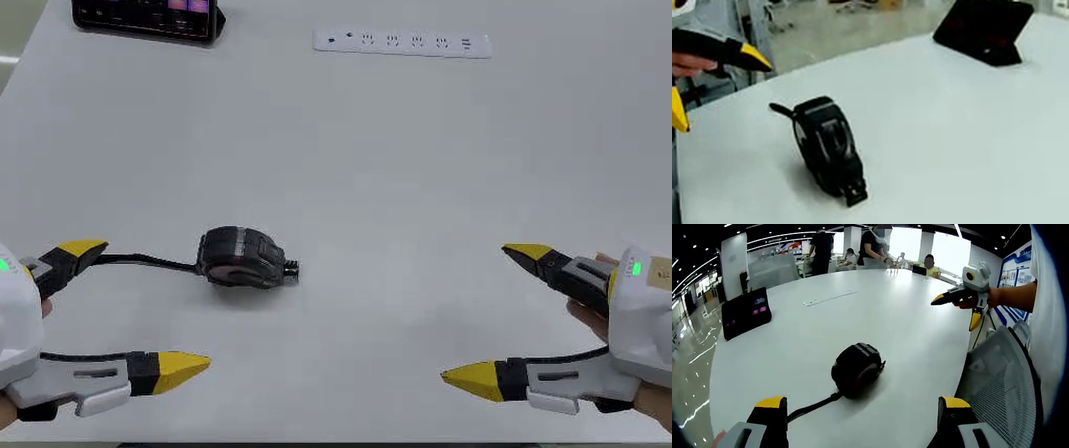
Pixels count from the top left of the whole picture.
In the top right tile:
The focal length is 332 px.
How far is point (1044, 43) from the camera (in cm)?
65.3
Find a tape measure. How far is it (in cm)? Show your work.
Position in the image: (830, 143)
Edges: (802, 103), (862, 200)
Size in the image = sqrt((862 - 802)^2 + (200 - 103)^2) = 114 px
Actual size ≈ 11.5 cm
Distance from the camera = focal length * actual size / size in the image = 332 * 11.5 / 114 = 33.5 cm
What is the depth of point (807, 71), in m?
0.624
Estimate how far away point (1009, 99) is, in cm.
45.0
